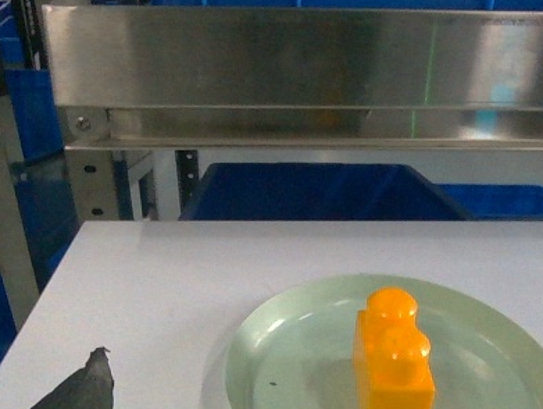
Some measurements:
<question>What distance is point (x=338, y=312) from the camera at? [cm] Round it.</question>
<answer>36 centimetres</answer>
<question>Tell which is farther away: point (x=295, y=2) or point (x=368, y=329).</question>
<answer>Point (x=295, y=2)</answer>
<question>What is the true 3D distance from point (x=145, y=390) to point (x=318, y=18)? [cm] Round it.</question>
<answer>27 centimetres</answer>
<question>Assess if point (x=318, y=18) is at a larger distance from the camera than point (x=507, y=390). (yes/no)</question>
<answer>Yes</answer>
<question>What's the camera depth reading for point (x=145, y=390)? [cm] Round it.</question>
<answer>31 centimetres</answer>
